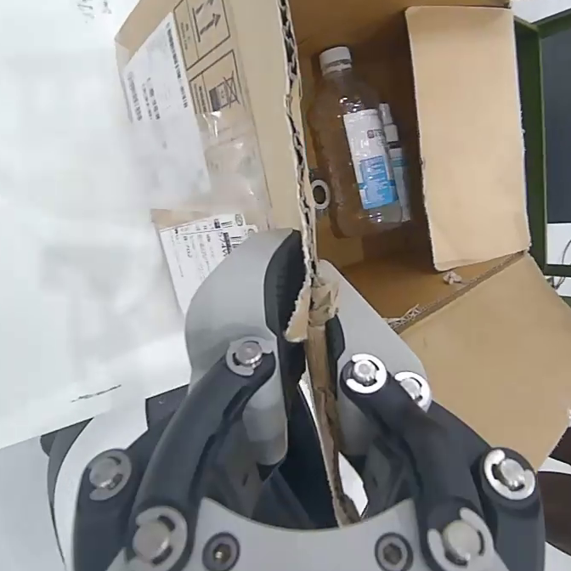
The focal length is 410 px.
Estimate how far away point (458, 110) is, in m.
0.342
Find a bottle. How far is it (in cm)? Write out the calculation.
Location: (344, 118)
Endpoints: (315, 149), (383, 133)
Size in the image = √((383 − 315)² + (149 − 133)²) = 70 px
Actual size ≈ 6.3 cm
Distance from the camera = focal length × actual size / size in the image = 410 × 6.3 / 70 = 36.9 cm
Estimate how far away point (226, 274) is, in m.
0.105
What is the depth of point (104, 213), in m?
0.314
